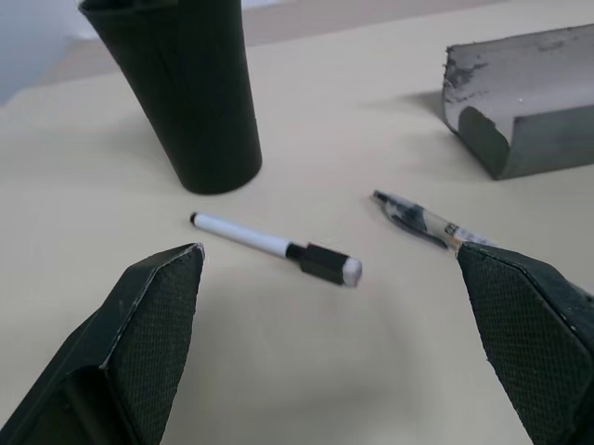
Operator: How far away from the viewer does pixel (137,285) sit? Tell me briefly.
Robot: Approximately 7.0cm.
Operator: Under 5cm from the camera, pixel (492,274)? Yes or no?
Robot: no
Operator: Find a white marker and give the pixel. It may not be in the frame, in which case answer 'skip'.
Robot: (275,247)
